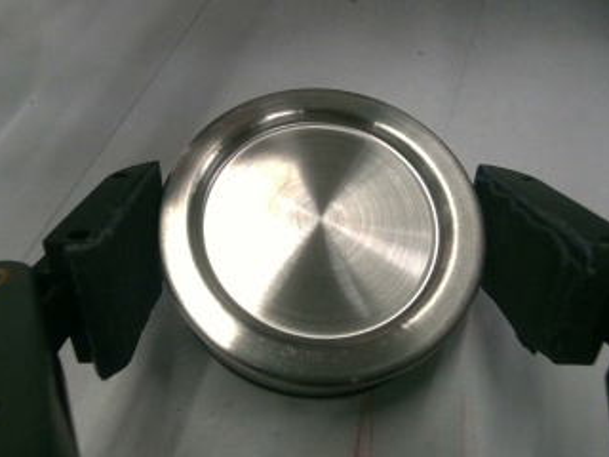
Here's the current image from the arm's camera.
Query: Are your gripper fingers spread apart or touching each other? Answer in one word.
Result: Apart
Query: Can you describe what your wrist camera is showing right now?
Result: I see a round, shiny metal object with a brushed top and a raised rim, sitting between my two dark gripper fingers. Beneath it is a pale grey surface with a few faint lines, some of them reddish.
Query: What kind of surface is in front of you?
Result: It is a flat, pale grey surface with a few faint lines on it.
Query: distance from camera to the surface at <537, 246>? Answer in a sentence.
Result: I'd say 7.9cm.
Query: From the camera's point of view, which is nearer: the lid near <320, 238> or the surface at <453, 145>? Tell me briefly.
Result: The lid near <320, 238>, by the look of it.
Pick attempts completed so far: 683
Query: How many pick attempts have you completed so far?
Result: I have completed 683 pick attempts so far.
